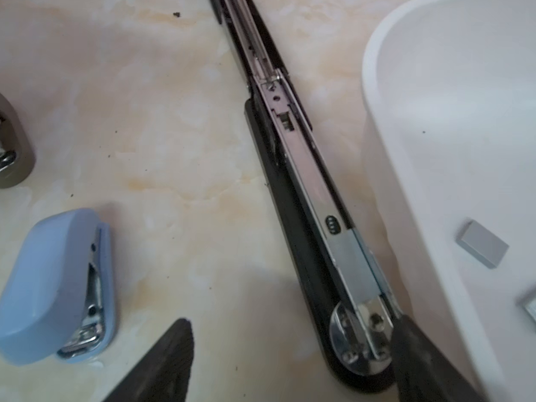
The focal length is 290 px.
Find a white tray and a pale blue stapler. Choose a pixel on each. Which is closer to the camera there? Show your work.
White tray: pixel (534, 78), depth ≈ 16.1 cm
Pale blue stapler: pixel (54, 314), depth ≈ 10.7 cm
Depths: 10.7 < 16.1
Answer: pale blue stapler
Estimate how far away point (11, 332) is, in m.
0.100
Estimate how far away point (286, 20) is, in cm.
22.0
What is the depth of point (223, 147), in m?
0.175
